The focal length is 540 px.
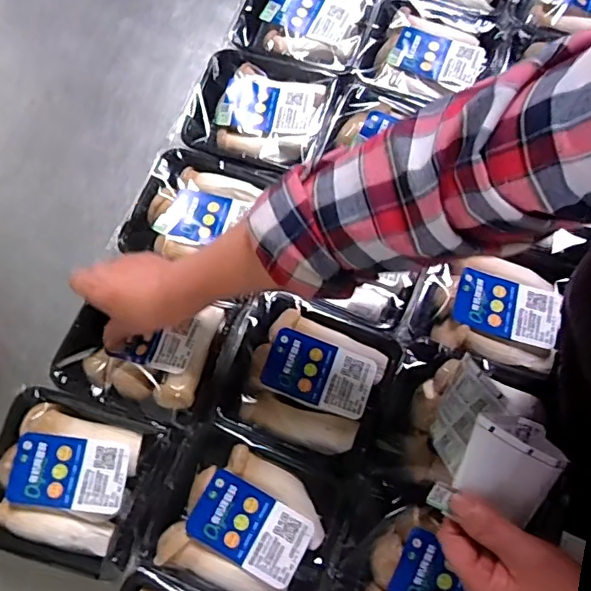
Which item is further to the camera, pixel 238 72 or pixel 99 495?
pixel 238 72

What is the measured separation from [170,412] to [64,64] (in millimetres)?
488

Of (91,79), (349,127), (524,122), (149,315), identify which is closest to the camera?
(524,122)

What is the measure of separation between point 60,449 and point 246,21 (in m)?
0.51

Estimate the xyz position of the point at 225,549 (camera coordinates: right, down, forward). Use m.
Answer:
(-0.059, 0.215, 0.454)

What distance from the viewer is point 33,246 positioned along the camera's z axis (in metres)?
0.59

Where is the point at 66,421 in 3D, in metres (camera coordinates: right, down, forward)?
(-0.211, 0.116, 0.495)

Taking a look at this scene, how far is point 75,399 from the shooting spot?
0.50 metres

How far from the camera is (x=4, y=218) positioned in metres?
0.60

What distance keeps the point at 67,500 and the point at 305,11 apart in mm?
579

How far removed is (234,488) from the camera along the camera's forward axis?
18.25 inches

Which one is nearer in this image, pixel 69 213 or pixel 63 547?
pixel 63 547

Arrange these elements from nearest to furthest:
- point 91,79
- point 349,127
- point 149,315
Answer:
point 149,315 → point 349,127 → point 91,79

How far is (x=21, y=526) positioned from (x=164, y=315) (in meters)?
0.23

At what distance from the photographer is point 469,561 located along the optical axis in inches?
13.29

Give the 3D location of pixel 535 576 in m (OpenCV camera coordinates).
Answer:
(0.143, 0.168, 0.320)

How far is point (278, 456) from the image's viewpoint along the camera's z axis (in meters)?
0.48

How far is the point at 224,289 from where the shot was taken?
0.42 metres

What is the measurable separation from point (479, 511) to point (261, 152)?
16.31 inches

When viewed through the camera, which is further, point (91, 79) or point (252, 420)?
point (91, 79)

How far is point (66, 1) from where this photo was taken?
71.7 cm

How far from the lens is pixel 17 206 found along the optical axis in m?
0.61

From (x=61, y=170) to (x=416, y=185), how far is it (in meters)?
0.49
